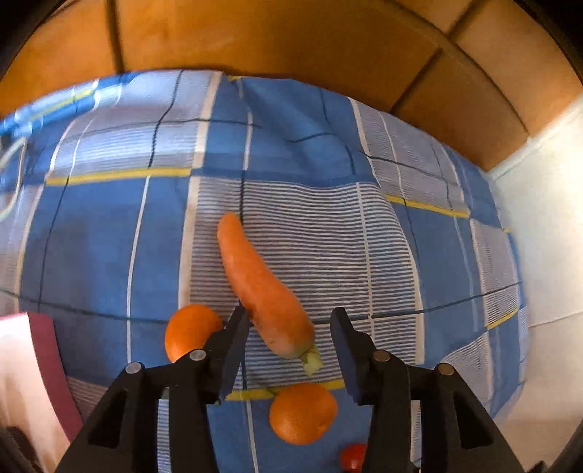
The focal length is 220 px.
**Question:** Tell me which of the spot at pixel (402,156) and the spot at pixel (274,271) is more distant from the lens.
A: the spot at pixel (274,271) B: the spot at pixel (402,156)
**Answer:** B

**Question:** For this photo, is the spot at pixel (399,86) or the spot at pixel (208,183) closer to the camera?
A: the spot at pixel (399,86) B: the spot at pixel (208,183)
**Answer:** B

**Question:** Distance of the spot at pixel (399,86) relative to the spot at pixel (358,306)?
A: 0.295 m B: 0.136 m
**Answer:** A

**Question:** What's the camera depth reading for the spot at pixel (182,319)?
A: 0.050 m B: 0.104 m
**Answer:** B

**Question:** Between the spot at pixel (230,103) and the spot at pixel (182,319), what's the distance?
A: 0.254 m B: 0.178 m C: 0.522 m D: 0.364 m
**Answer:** B

